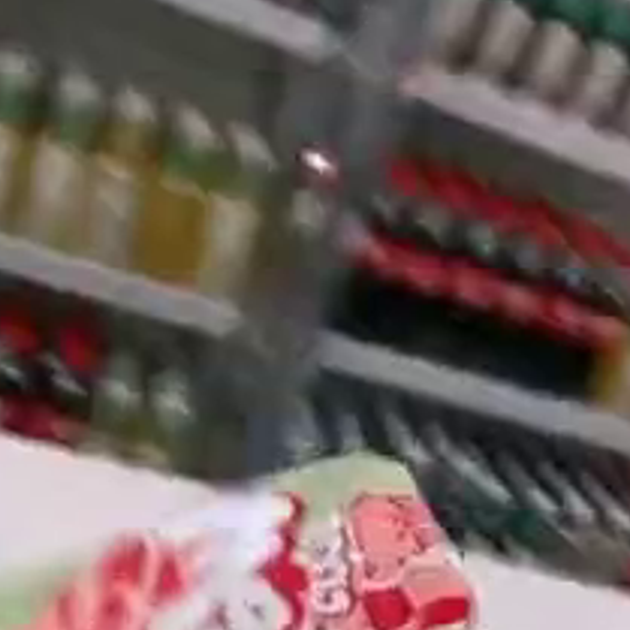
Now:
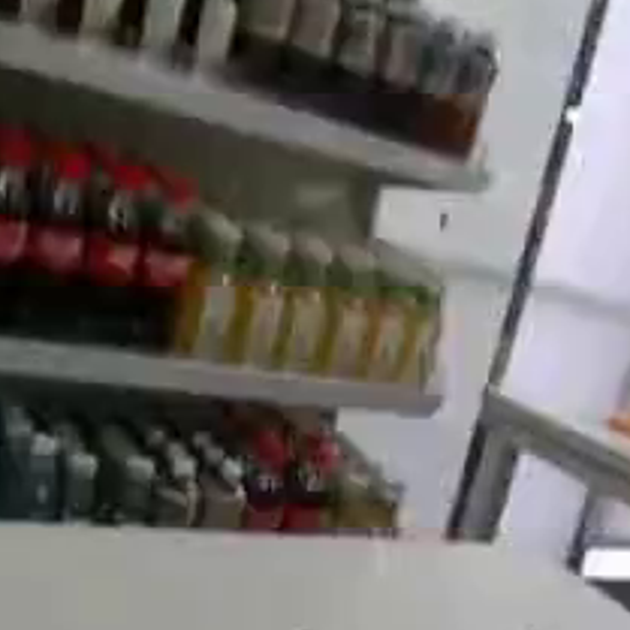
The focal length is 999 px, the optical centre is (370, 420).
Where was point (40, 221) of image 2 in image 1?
[508, 276]
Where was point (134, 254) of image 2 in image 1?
[579, 314]
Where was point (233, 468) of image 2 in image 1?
[622, 521]
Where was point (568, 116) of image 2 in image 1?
out of view
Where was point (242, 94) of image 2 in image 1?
out of view
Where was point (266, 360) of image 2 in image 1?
out of view
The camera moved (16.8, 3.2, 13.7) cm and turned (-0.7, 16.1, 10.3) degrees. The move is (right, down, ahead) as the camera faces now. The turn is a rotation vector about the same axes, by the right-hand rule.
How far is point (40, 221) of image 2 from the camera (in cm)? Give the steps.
Same point in image 1: (508, 276)
Lens distortion: small
With the camera's turn undone = (508, 276) rotated by (0.7, -16.1, -10.3) degrees = (197, 266)
Disparity in x = 197 − 40 = 157 px
Pixels from centre = 197 − 370 = -173 px
Depth = (focal length × move right − pixels from centre × move ahead) ÷ disparity = (999 × 16.8 − (-173) × 13.7) ÷ 157 = (16783.2 − (-2370.1)) ÷ 157 = 19153.3 ÷ 157 = 122.0 cm
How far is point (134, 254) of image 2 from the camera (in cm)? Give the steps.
Same point in image 1: (579, 314)
Lens distortion: small
With the camera's turn undone = (579, 314) rotated by (0.7, -16.1, -10.3) degrees = (274, 293)
Disparity in x = 274 − 134 = 140 px
Pixels from centre = 274 − 370 = -96 px
Depth = (focal length × move right − pixels from centre × move ahead) ÷ disparity = (999 × 16.8 − (-96) × 13.7) ÷ 140 = (16783.2 − (-1315.2)) ÷ 140 = 18098.4 ÷ 140 = 129.3 cm
